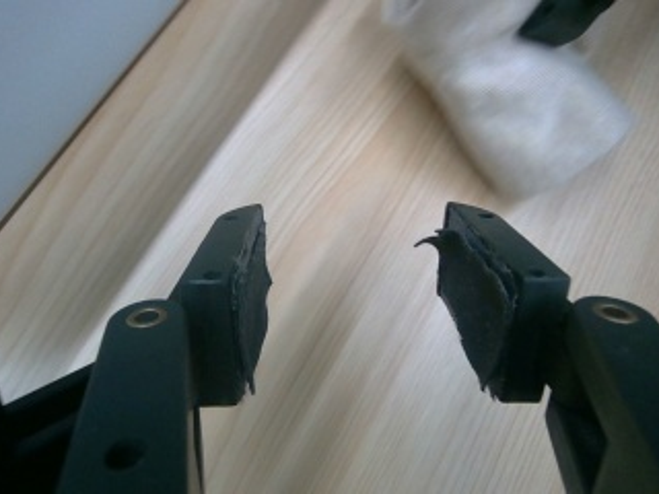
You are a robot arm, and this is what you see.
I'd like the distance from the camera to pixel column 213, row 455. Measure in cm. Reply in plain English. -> The distance between the lens and pixel column 213, row 455 is 13.6 cm.
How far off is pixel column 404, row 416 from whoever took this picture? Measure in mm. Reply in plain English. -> Pixel column 404, row 416 appears at a camera distance of 145 mm.
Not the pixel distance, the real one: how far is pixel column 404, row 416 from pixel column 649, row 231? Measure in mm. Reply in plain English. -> Pixel column 404, row 416 and pixel column 649, row 231 are 118 mm apart.
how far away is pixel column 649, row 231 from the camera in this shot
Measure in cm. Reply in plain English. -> The z-distance from the camera to pixel column 649, row 231 is 17.0 cm.
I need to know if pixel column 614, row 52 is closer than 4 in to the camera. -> Nope
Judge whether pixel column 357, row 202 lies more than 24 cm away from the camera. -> Nope
